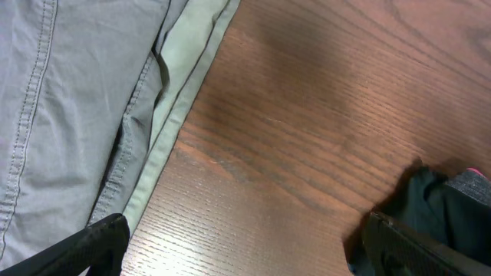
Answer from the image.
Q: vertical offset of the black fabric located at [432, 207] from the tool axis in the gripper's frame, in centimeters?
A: 10.0 down
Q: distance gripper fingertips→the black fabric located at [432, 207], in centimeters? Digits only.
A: 24.5
